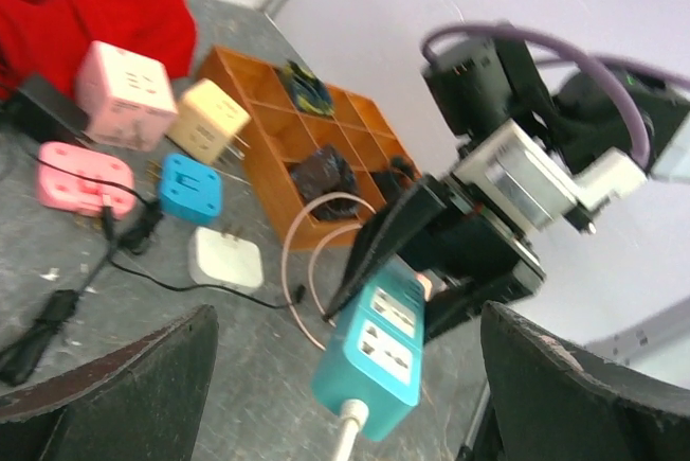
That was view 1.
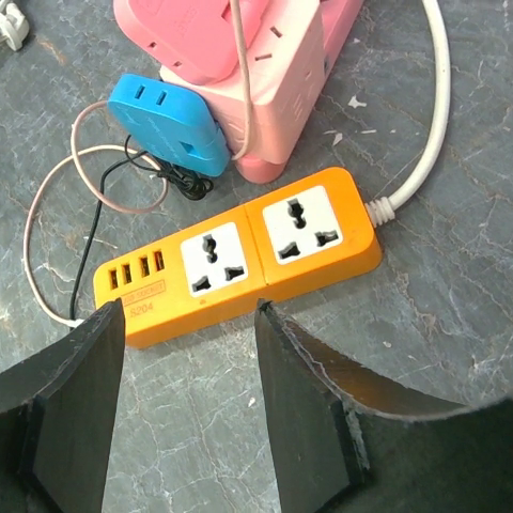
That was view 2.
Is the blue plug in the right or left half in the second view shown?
left
